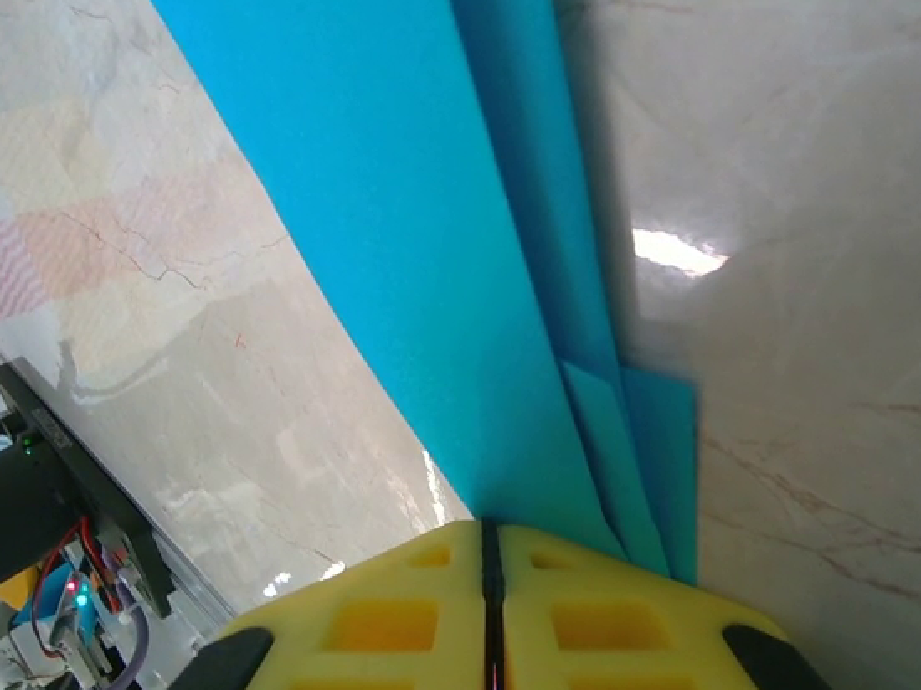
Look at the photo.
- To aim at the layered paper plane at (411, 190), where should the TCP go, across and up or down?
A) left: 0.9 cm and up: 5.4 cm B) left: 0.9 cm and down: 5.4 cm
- A)
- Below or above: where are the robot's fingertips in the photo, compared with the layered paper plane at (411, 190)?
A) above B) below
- B)
